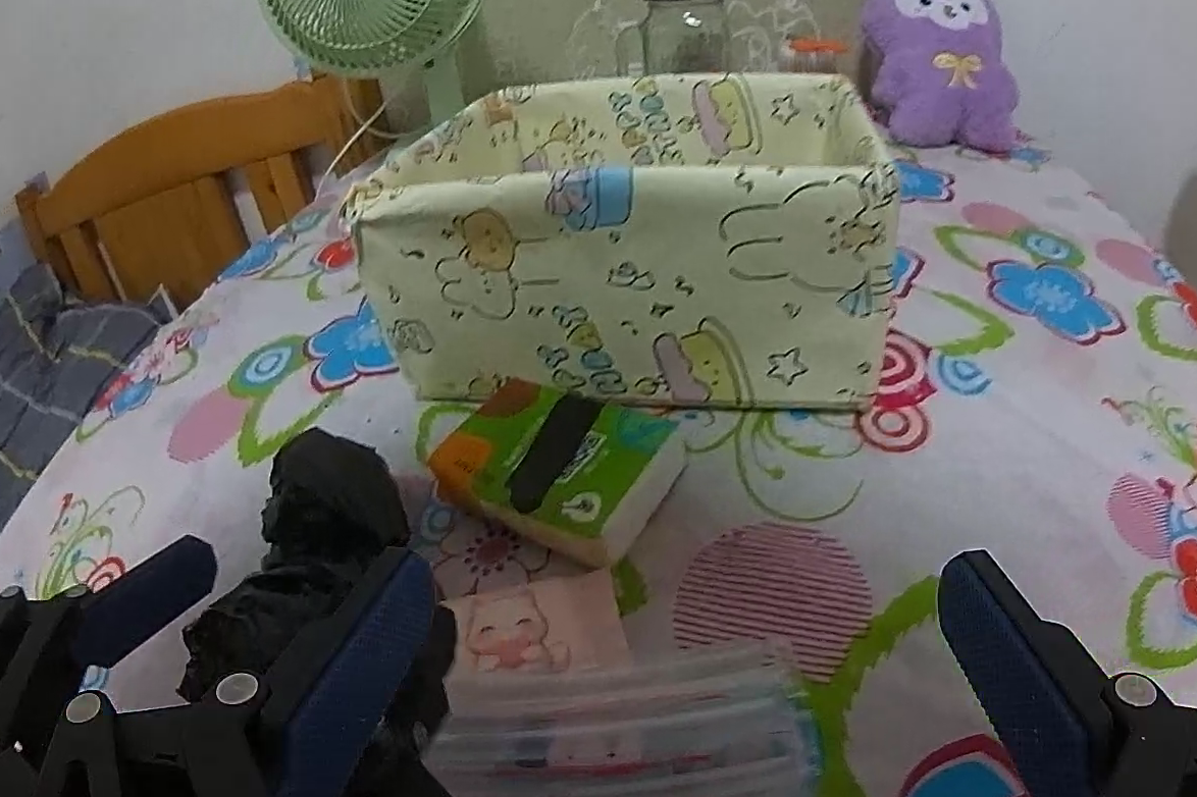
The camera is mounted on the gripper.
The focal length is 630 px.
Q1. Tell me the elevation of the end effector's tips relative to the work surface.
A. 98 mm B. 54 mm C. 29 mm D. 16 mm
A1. B

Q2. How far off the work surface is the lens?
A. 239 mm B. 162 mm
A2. B

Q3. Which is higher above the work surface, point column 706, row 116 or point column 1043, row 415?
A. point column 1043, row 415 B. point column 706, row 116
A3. B

